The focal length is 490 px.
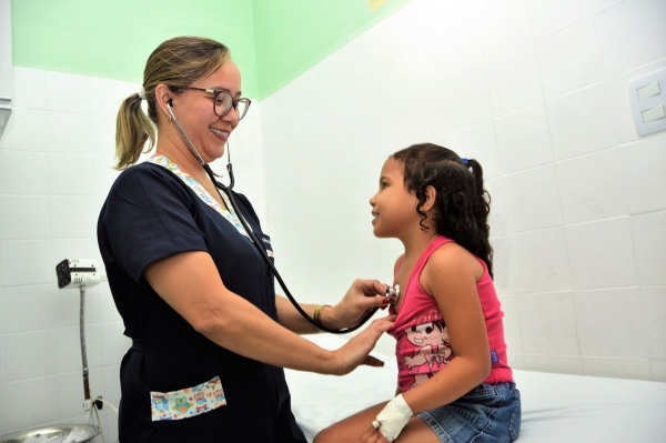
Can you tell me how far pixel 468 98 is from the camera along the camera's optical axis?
2.00 metres

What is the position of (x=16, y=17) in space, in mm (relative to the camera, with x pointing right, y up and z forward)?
(-1652, 1065, 2570)

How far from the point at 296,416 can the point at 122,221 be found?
0.90 m

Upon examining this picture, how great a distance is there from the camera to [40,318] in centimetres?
243

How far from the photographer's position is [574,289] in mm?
1678

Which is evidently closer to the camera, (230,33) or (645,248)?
(645,248)

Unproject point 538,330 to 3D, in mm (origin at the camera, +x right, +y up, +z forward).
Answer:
(744, -393, 1782)

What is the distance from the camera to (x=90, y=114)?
271cm

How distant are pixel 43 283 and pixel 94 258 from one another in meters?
0.27

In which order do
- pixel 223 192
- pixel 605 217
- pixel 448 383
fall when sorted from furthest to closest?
pixel 605 217 → pixel 223 192 → pixel 448 383

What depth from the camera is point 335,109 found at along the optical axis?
107 inches

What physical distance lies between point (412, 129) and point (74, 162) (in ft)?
5.84

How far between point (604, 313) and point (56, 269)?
2.40 meters

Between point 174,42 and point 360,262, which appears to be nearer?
point 174,42

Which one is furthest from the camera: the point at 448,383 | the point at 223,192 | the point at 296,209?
the point at 296,209

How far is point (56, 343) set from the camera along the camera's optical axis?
96.6 inches

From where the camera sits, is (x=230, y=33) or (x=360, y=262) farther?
(x=230, y=33)

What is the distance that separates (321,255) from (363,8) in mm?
1345

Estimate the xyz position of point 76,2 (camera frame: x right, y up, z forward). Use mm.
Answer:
(-1438, 1223, 2758)

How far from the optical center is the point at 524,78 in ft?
5.94

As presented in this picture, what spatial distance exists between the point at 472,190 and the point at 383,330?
0.45 metres

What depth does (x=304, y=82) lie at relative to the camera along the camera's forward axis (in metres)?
2.95

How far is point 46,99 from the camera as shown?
2580mm
